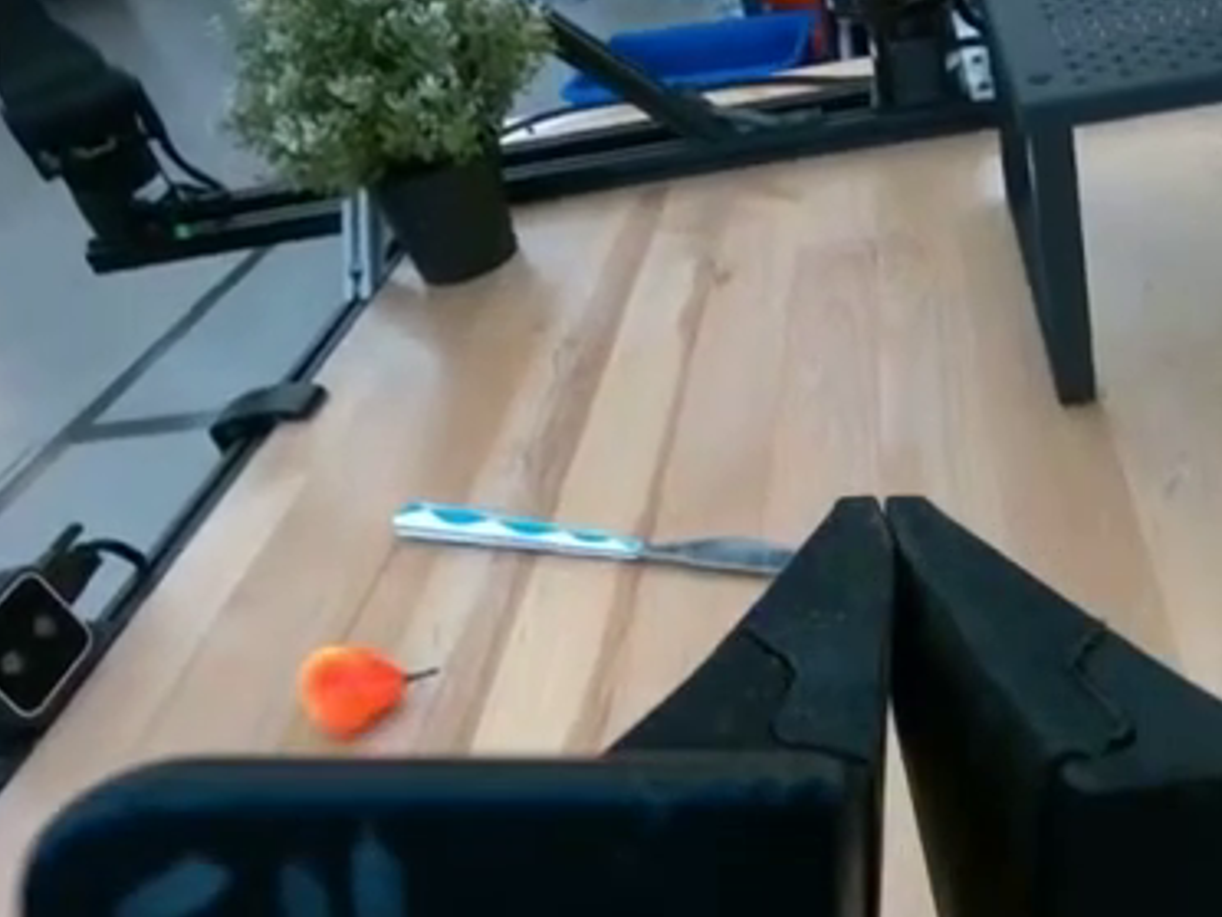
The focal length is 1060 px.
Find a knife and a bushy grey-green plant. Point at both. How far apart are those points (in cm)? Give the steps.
Knife: at (428, 520), depth ≈ 45.3 cm
Bushy grey-green plant: at (392, 44), depth ≈ 55.6 cm
Gap in the image plane ≈ 24.0 cm
Depth gap = 55.6 - 45.3 = 10.3 cm
Straight-line distance = sqrt(gap in the image plane^2 + depth gap^2) = sqrt(24.0^2 + 10.3^2) = 26.1 cm
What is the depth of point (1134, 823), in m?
0.047
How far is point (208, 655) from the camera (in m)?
0.424
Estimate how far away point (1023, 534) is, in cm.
39.0
